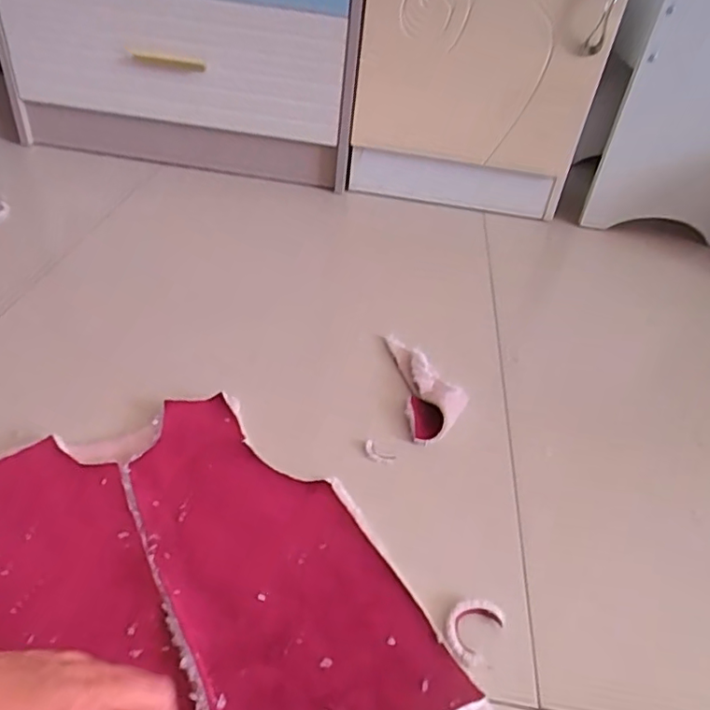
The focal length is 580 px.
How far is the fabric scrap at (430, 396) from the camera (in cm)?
64.7
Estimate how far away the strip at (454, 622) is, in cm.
44.2
